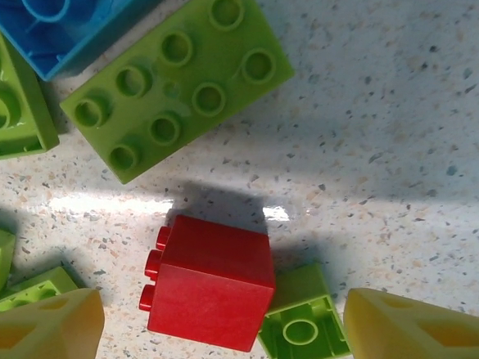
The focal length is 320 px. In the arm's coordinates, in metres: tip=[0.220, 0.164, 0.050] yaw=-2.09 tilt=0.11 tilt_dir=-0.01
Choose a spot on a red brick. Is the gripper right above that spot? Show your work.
Red brick: pixel (210, 282)
Spot straight below the gripper: (224, 276)
Error right in the image ≈ -0.005 m
Error up in the image ≈ -0.002 m
Image right, in the arm's axes = (cos(yaw), sin(yaw)) = (cos(-2.09), sin(-2.09)) = (-0.496, -0.868)
Image up, in the arm's axes = (-sin(yaw), cos(yaw)) = (0.868, -0.496)
Move = error right × image right + error up × image up = -0.005 × (-0.496, -0.868) + (-0.002) × (0.868, -0.496) = (0.001, 0.005) m
Target = tip + move = (0.220, 0.164) + (0.001, 0.005) = (0.221, 0.169) m
Length of the move = √(0.001² + 0.005²) = 0.005 m
Lined up (within 0.02 m)? 0.005 < 0.02, so yes
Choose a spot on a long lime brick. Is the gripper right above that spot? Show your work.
Long lime brick: pixel (177, 84)
Spot straight below the gripper: (224, 276)
Error right in the image ≈ -0.014 m
Error up in the image ≈ 0.060 m
Image right, in the arm's axes = (cos(yaw), sin(yaw)) = (cos(-2.09), sin(-2.09)) = (-0.496, -0.868)
Image up, in the arm's axes = (-sin(yaw), cos(yaw)) = (0.868, -0.496)
Move = error right × image right + error up × image up = -0.014 × (-0.496, -0.868) + 0.060 × (0.868, -0.496) = (0.059, -0.018) m
Target = tip + move = (0.220, 0.164) + (0.059, -0.018) = (0.279, 0.146) m
Length of the move = √(0.059² + (-0.018)²) = 0.062 m
Lined up (within 0.02 m)? 0.062 ≥ 0.02, so no
